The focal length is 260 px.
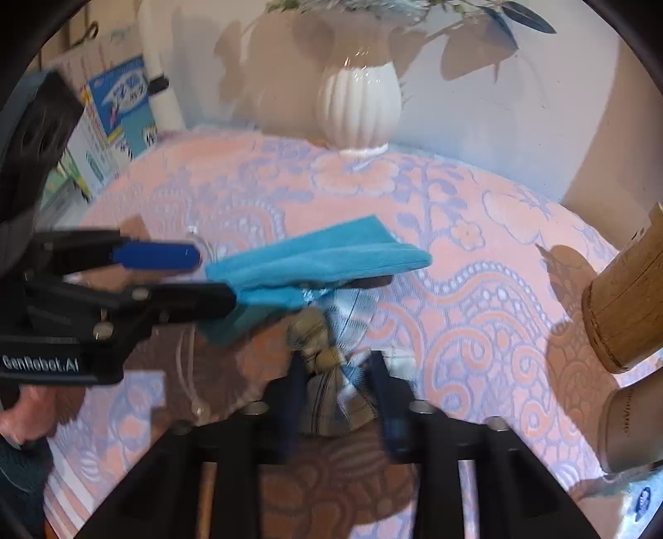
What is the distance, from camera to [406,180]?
214 millimetres

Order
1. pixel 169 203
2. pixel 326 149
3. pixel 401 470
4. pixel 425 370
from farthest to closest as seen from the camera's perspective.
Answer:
1. pixel 326 149
2. pixel 169 203
3. pixel 425 370
4. pixel 401 470

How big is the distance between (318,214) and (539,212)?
0.231 meters

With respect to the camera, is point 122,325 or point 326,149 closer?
point 122,325

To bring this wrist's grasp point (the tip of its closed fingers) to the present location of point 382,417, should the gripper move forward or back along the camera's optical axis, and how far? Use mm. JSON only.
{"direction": "back", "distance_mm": 49}

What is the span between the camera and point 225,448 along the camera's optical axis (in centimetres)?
5.8

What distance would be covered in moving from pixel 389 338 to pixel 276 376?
0.063 metres

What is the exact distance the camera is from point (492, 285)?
15.1 centimetres

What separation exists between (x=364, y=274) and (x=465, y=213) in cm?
13.4

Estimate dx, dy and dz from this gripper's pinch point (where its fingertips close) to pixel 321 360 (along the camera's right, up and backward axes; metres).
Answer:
(-0.007, 0.006, 0.016)

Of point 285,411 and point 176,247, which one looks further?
point 176,247

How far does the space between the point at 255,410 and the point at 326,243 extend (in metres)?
0.120

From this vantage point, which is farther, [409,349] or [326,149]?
[326,149]

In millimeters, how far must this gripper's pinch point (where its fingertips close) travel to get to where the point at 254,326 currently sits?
50

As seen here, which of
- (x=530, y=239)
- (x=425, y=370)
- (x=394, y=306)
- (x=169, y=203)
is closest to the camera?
(x=425, y=370)

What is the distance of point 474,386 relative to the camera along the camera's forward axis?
4.62 inches

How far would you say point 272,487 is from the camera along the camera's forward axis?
0.306ft

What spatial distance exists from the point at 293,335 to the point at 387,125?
8.73 inches

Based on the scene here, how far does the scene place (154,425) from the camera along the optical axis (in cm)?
10.5

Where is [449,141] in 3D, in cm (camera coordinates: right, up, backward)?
(14.5, 19.1, -25.7)

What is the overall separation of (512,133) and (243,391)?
368mm

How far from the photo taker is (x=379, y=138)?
0.226 meters

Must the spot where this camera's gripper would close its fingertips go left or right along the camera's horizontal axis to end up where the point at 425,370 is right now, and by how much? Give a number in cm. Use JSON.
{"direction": "right", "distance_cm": 4.7}

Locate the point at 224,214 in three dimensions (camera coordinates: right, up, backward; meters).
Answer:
(-0.092, 0.067, -0.195)

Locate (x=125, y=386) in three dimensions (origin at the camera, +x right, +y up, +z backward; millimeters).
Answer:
(-133, -59, -115)

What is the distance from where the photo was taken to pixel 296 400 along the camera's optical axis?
0.277 feet

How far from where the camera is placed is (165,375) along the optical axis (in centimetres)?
12.2
